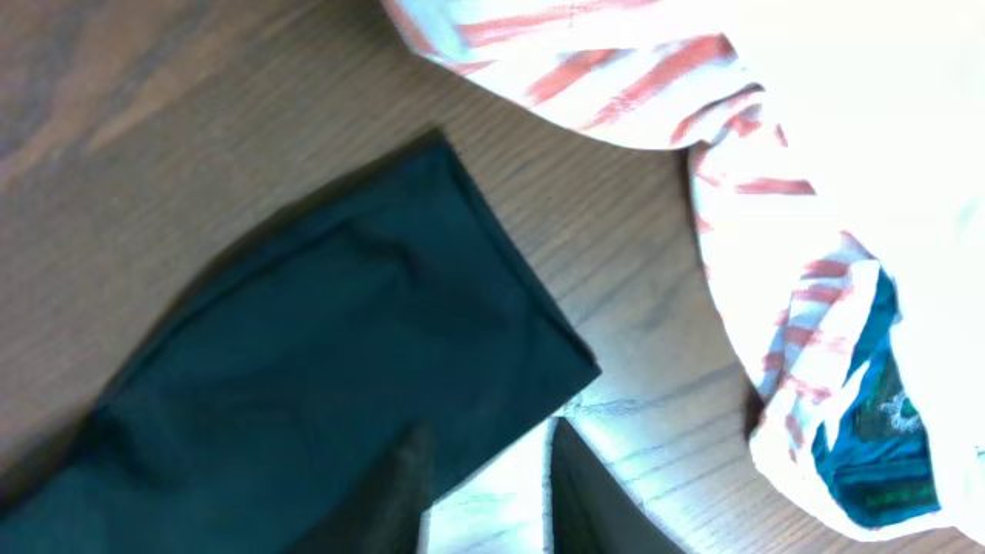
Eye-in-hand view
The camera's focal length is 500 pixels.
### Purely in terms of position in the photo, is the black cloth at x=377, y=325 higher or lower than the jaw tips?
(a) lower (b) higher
(b)

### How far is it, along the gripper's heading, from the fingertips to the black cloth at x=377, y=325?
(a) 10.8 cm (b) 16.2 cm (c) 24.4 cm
(a)

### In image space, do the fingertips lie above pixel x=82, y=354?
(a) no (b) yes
(a)

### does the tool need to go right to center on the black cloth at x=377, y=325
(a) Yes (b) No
(b)

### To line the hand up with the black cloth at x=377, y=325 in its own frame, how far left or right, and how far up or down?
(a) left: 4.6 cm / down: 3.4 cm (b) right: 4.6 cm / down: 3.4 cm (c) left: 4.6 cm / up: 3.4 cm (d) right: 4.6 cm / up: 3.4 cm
(a)

